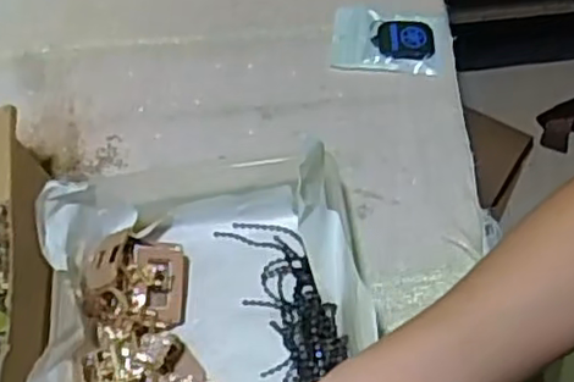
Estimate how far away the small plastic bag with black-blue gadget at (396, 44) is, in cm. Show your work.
Opposite edges: (332, 34), (447, 45)
True size ~ 10.3 cm
Size in pixels = sqrt((447 - 332)**2 + (45 - 34)**2) = 116 px
Focal length ~ 790 px
Depth = focal length * true size / size in pixels = 790 * 10.3 / 116 = 70.1 cm
